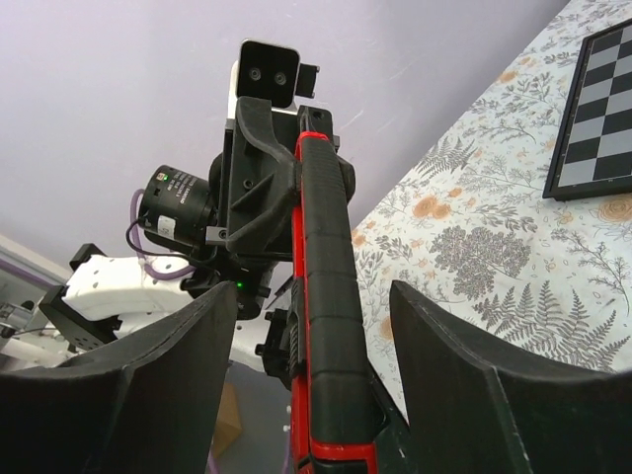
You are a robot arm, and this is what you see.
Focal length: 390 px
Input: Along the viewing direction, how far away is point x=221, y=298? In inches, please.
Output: 4.9 in.
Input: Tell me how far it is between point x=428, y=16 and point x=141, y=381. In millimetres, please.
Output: 791 mm.
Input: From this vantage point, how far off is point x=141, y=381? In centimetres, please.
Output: 6.9 cm.
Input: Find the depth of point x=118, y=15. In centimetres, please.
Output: 55.6 cm.
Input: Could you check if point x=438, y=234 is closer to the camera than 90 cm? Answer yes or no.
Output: Yes.
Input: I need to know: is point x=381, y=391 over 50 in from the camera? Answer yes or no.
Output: No.
